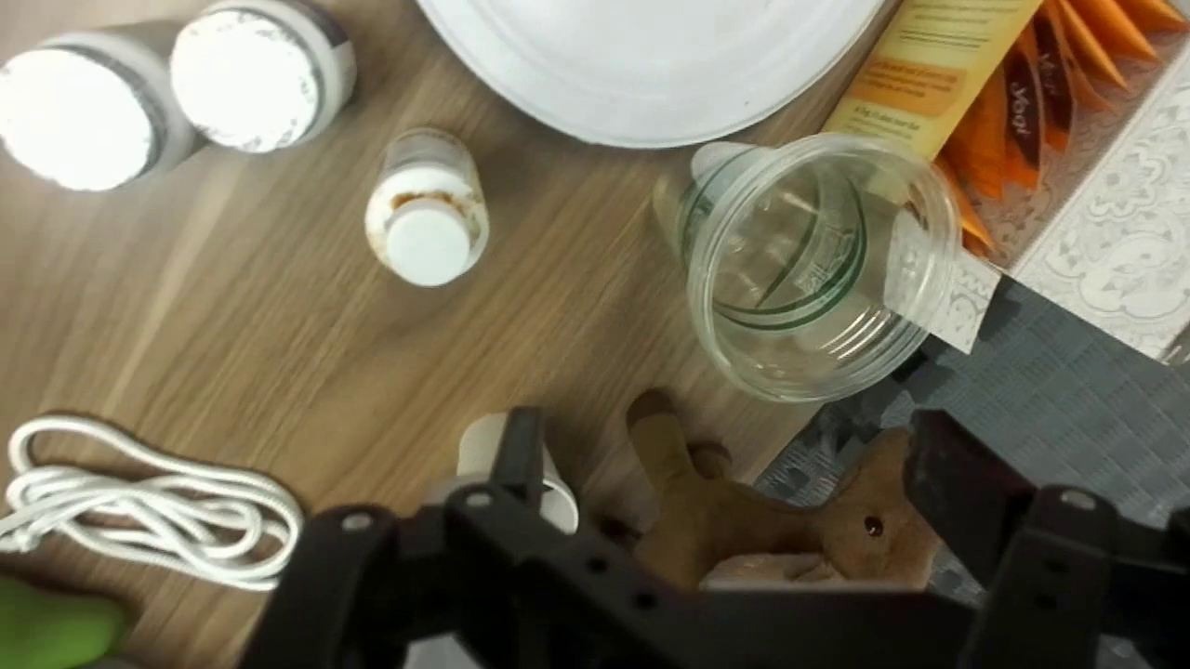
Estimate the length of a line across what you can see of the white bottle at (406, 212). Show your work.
True size ≈ 4.0 cm
Edges: (366, 222), (481, 194)
Size in pixels = sqrt((481 - 366)^2 + (222 - 194)^2) = 118 px
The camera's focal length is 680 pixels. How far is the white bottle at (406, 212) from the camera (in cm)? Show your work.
Distance from the camera = focal length * true size / size in pixels = 680 * 4.0 / 118 = 23.1 cm
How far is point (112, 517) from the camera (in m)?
0.343
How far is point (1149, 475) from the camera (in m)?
1.452
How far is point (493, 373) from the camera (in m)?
0.353
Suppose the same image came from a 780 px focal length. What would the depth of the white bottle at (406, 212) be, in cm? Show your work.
Distance from the camera = focal length * true size / size in pixels = 780 * 4.0 / 118 = 26.4 cm
